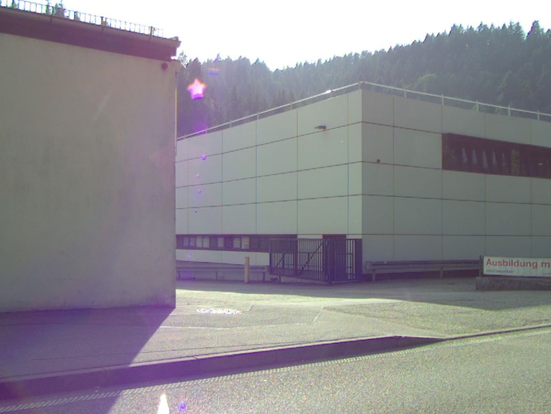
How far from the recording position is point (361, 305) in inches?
410

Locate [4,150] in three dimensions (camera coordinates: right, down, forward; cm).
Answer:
(-388, -78, 765)

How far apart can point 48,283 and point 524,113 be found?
2612cm

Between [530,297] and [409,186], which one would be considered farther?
[409,186]

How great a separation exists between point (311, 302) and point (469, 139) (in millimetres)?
18583

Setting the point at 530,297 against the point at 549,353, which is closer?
the point at 549,353

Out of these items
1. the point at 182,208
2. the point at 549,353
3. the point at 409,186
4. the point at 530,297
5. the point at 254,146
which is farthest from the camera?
the point at 182,208

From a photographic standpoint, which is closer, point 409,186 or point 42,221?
point 42,221

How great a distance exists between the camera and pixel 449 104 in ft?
84.5

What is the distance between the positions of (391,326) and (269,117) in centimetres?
1930

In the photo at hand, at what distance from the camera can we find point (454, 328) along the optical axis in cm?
839

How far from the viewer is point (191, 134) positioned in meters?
31.5

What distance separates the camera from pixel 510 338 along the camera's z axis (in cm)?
794

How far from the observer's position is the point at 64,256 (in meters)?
8.16

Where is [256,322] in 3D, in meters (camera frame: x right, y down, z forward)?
(-0.28, 1.51, 7.67)

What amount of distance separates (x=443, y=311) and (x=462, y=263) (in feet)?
55.5

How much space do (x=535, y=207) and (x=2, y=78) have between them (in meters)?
26.9

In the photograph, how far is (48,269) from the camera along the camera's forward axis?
314 inches

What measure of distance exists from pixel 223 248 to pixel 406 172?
10.2 metres

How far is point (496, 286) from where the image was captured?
1545 centimetres

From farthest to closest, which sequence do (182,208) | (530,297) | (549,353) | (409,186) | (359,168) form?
(182,208) > (409,186) > (359,168) > (530,297) > (549,353)

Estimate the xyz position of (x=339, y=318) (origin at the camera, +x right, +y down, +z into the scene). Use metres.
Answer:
(0.91, 1.56, 8.41)

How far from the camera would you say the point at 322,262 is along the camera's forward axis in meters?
20.9
